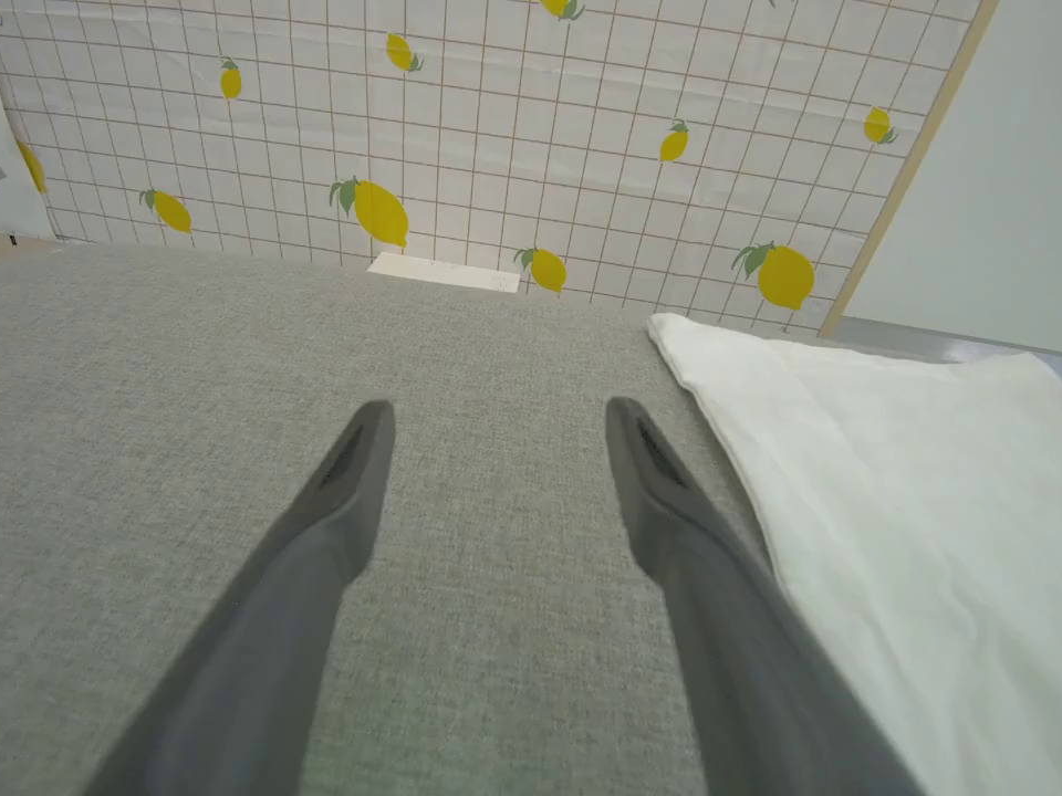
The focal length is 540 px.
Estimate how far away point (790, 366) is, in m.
0.27
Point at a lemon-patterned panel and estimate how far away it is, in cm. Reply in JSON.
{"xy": [480, 134], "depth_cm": 72.8}
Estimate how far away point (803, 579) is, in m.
0.16
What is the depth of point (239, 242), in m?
0.88
